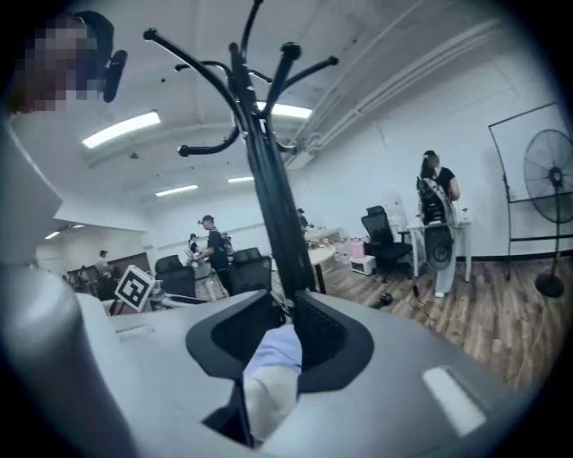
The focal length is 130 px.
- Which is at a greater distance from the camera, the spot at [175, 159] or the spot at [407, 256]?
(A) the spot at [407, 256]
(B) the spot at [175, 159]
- B
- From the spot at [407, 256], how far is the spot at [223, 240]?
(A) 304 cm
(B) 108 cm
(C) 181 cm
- A
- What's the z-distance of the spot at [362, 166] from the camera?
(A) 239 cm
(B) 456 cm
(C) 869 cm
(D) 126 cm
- A
